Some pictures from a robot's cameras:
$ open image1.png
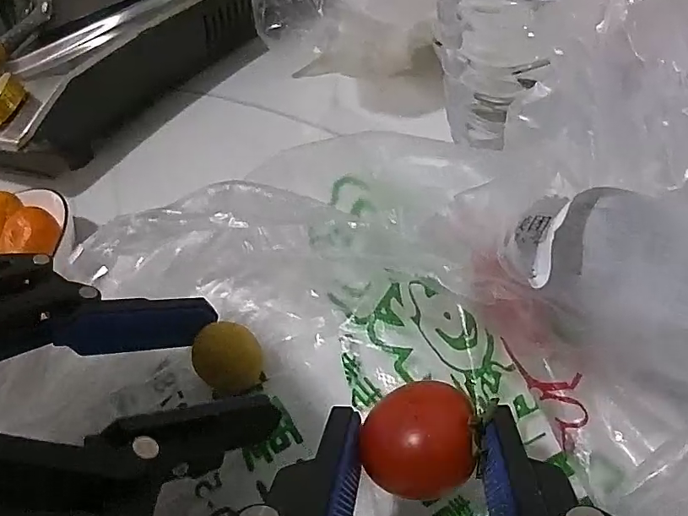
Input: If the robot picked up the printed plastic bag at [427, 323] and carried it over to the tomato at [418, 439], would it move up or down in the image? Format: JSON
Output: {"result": "down"}
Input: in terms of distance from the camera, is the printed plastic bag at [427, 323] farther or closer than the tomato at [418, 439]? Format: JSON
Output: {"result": "farther"}
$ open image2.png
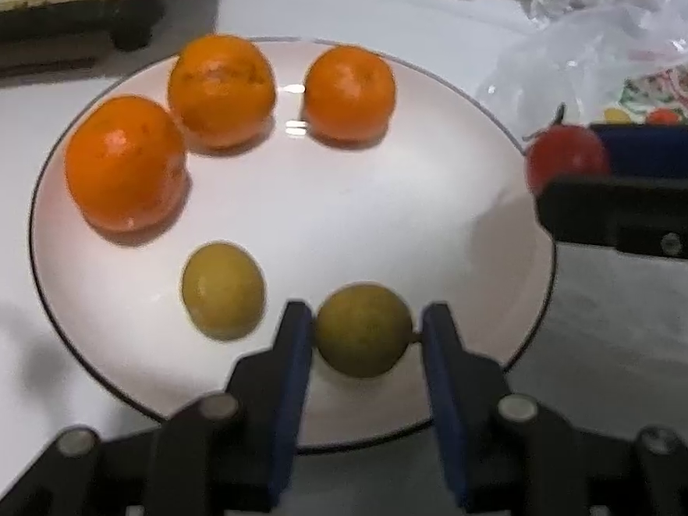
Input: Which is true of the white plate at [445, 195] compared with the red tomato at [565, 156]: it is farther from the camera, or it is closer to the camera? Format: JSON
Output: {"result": "farther"}
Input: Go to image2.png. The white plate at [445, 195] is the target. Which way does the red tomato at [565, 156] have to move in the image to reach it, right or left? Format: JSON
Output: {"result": "left"}
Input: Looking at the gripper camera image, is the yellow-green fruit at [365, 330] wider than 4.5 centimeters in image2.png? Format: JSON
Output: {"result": false}
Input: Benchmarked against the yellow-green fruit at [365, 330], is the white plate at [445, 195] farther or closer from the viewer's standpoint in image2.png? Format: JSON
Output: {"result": "farther"}
